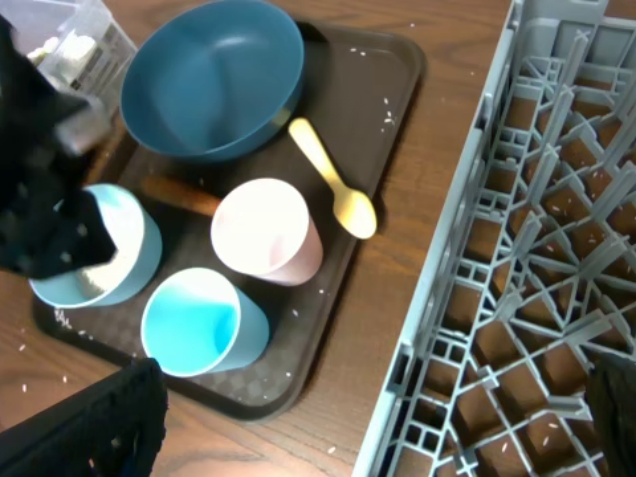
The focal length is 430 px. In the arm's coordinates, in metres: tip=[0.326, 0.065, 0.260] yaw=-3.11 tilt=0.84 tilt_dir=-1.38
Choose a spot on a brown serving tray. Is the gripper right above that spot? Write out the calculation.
Brown serving tray: at (365, 65)
Spot straight below the gripper: (427, 410)
Offset right in the picture ≈ -0.052 m
Offset up in the picture ≈ 0.349 m
Picture right, in the arm's axes = (cos(yaw), sin(yaw)) = (cos(-3.11), sin(-3.11)) = (-1.000, -0.032)
Picture up, in the arm's axes = (-sin(yaw), cos(yaw)) = (0.032, -1.000)
Move = offset right × picture right + offset up × picture up = -0.052 × (-1.000, -0.032) + 0.349 × (0.032, -1.000) = (0.063, -0.347) m
Goal = tip + move = (0.326, 0.065) + (0.063, -0.347) = (0.389, -0.282) m
Distance to move = √(0.063² + (-0.347)²) = 0.353 m
Lined up (within 0.02 m)? 0.353 ≥ 0.02, so no
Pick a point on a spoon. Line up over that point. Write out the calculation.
Spoon: at (353, 206)
Spot straight below the gripper: (427, 410)
Offset right in the picture ≈ -0.058 m
Offset up in the picture ≈ 0.170 m
Picture right, in the arm's axes = (cos(yaw), sin(yaw)) = (cos(-3.11), sin(-3.11)) = (-1.000, -0.032)
Picture up, in the arm's axes = (-sin(yaw), cos(yaw)) = (0.032, -1.000)
Move = offset right × picture right + offset up × picture up = -0.058 × (-1.000, -0.032) + 0.170 × (0.032, -1.000) = (0.063, -0.168) m
Goal = tip + move = (0.326, 0.065) + (0.063, -0.168) = (0.389, -0.103) m
Distance to move = √(0.063² + (-0.168)²) = 0.179 m
Lined up to begin with (within 0.02 m)? 0.179 ≥ 0.02, so no
